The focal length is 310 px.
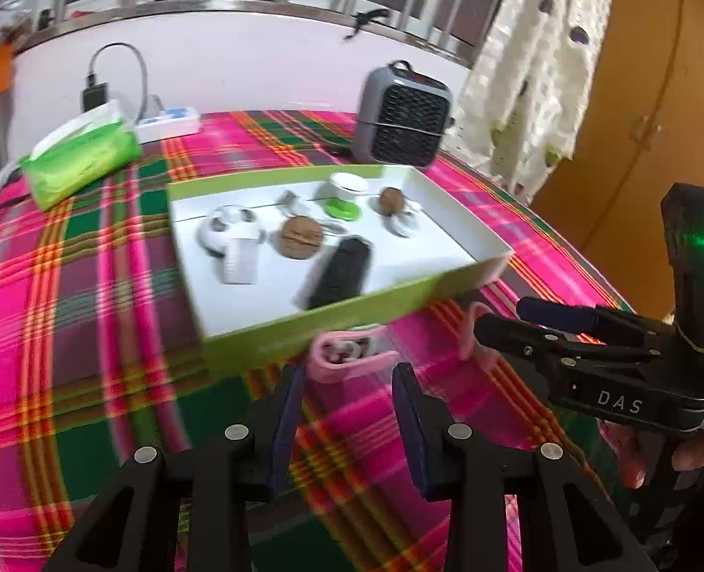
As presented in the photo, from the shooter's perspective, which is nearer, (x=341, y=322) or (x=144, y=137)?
(x=341, y=322)

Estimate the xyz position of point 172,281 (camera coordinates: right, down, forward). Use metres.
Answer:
(-0.114, -0.003, 0.174)

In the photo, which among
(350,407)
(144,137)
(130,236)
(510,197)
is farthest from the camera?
(510,197)

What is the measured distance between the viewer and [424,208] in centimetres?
31.1

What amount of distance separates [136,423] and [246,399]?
0.06m

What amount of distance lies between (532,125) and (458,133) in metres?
0.22

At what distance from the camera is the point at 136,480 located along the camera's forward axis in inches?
1.98

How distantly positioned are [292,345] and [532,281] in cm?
25.6

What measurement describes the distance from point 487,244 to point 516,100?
687 millimetres

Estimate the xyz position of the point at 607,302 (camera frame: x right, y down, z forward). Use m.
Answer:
(0.339, 0.019, 0.310)

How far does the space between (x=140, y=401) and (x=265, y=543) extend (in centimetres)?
8.8

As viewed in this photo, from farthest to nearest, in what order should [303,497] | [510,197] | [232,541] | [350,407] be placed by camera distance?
[510,197] > [350,407] > [303,497] > [232,541]

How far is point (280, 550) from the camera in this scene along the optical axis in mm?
91

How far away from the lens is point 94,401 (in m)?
0.11

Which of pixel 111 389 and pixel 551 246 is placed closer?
pixel 111 389

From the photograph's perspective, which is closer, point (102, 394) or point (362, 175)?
point (102, 394)

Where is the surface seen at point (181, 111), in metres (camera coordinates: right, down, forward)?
(-0.247, -0.256, 0.353)

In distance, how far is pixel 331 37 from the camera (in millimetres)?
465

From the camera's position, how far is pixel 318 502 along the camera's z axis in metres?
0.11

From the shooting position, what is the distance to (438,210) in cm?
29.7

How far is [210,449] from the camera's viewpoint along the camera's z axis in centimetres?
6.5

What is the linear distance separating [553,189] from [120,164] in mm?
1170

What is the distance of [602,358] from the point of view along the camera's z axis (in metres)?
0.11
